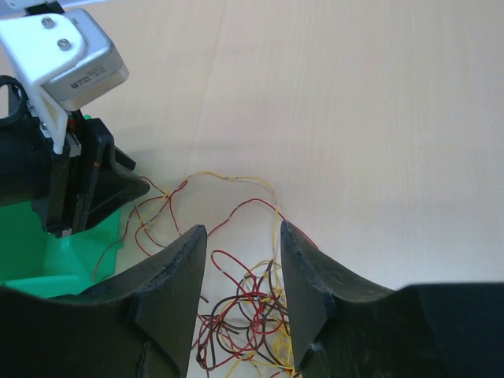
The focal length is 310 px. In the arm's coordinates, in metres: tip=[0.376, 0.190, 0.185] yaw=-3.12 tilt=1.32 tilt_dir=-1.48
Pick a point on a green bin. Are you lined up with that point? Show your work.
Green bin: at (42, 265)
Where the gripper would land if lowered straight down: (295, 281)
Offset right in the image ≈ -0.296 m
Offset up in the image ≈ 0.029 m
Image right, in the arm's axes = (cos(yaw), sin(yaw)) = (cos(-3.12), sin(-3.12)) = (-1.000, -0.022)
Image up, in the arm's axes = (-sin(yaw), cos(yaw)) = (0.022, -1.000)
Move = offset right * image right + offset up * image up = -0.296 * (-1.000, -0.022) + 0.029 * (0.022, -1.000) = (0.297, -0.022) m
Goal = tip + move = (0.376, 0.190) + (0.297, -0.022) = (0.673, 0.168) m
Length of the move = sqrt(0.297^2 + (-0.022)^2) = 0.298 m
Lined up (within 0.02 m)? 0.298 >= 0.02, so no
